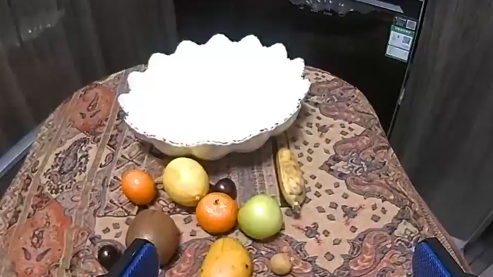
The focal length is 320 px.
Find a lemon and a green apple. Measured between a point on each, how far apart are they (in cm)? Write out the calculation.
Lemon: at (186, 182), depth ~ 34.9 cm
Green apple: at (261, 217), depth ~ 32.8 cm
Offset in the image plane ~ 9.3 cm
Depth offset = 34.9 - 32.8 = 2.1 cm
Straight-line distance = sqrt(offset in the image plane**2 + depth offset**2) = sqrt(9.3**2 + 2.1**2) = 9.5 cm
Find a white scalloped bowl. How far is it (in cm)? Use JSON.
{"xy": [213, 98], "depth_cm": 52.4}
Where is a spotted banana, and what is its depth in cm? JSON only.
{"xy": [291, 178], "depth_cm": 38.4}
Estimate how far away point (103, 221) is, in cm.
35.0
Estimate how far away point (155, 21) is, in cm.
76.4
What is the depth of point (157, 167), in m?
0.422
